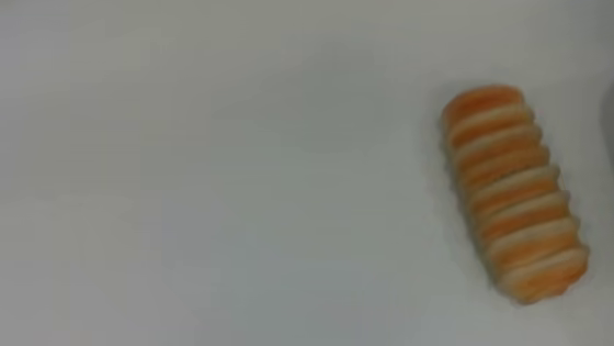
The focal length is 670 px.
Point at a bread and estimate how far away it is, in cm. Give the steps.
Location: (514, 193)
Endpoints: (474, 89), (549, 297)
Size in pixels = √((549 − 474)² + (297 − 89)²) = 221 px
Physical size ≈ 14.8 cm
Distance = focal length × physical size ÷ size in pixels = 670 × 14.8 ÷ 221 = 44.9 cm
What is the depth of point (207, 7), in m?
0.517
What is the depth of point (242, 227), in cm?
47.1
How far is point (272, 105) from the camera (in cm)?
49.5
